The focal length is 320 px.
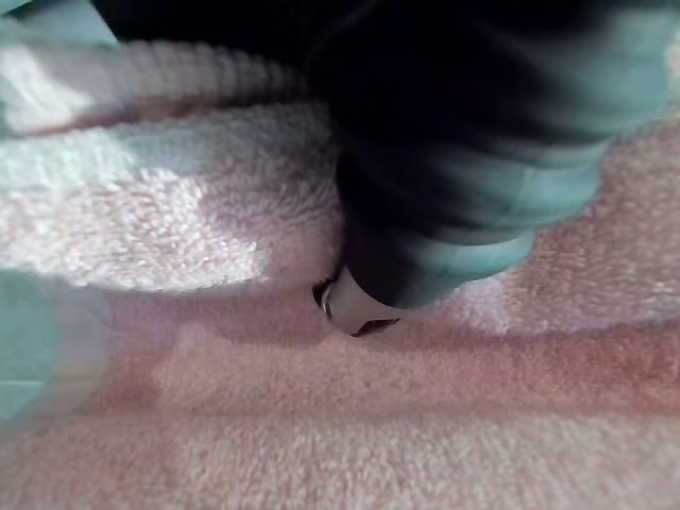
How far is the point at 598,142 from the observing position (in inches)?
2.39

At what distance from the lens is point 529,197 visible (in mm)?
67

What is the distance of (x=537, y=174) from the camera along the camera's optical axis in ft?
0.21

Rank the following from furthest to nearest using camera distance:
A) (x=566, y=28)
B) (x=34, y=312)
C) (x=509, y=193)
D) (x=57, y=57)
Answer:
(x=34, y=312), (x=57, y=57), (x=509, y=193), (x=566, y=28)

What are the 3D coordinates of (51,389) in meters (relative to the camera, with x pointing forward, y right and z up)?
(0.159, -0.146, -0.061)

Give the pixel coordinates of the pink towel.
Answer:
(320, 426)

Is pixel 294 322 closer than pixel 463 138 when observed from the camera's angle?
No

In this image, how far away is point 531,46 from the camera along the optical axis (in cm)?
4.7

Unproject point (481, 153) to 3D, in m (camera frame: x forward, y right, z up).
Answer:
(0.063, 0.026, 0.022)

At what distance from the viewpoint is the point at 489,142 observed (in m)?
0.06

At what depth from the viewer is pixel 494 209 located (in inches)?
2.74

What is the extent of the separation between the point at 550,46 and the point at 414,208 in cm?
3.7

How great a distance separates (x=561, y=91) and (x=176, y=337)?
0.537ft

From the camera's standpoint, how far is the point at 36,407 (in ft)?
0.52

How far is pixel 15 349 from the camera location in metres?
0.14

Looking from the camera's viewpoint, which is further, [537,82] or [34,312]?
[34,312]

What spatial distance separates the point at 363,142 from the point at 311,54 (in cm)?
2.1
